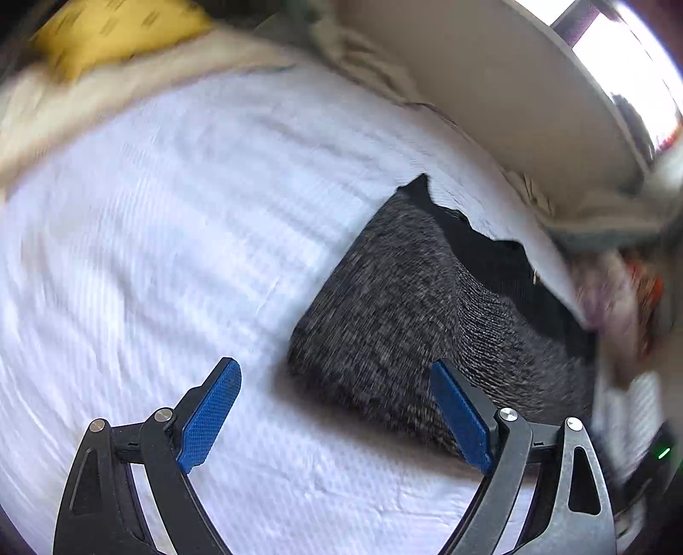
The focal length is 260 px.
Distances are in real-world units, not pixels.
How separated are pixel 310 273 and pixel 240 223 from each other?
6.9cm

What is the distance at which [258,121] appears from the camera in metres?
0.273

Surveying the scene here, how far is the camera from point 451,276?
0.775 ft

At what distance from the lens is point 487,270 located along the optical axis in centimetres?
26.7

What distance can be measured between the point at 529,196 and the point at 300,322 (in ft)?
2.691

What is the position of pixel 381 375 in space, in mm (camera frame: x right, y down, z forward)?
(31, 55, 161)

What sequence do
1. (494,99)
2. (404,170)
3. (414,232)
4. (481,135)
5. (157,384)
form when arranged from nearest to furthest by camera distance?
(157,384)
(414,232)
(404,170)
(494,99)
(481,135)

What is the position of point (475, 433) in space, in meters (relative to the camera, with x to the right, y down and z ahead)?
(0.043, 0.044, 0.063)

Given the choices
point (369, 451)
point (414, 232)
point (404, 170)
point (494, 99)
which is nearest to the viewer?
point (369, 451)

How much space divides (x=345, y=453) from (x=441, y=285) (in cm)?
15.9

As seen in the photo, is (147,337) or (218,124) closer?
(147,337)

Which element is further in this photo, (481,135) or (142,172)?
(481,135)

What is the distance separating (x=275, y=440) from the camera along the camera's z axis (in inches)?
5.24

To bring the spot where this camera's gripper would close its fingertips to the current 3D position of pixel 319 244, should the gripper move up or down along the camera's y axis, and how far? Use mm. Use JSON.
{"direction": "up", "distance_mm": 73}

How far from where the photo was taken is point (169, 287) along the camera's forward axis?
14.6 cm

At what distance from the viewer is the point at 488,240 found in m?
0.291

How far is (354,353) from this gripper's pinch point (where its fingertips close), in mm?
33

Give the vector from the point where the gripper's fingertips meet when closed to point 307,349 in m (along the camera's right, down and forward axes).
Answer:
(-0.016, 0.001, 0.024)

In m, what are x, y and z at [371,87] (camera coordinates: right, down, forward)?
(0.086, -0.462, 0.460)

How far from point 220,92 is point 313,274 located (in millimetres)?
325

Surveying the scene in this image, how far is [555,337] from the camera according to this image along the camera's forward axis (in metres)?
0.266

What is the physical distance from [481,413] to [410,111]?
0.625 meters

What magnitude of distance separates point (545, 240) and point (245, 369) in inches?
29.67

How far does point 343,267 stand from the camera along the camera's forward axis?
195 millimetres

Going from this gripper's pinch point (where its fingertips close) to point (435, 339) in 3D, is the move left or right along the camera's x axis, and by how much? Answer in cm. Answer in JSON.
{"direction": "right", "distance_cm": 8.0}

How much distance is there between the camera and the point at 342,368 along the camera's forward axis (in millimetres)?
154
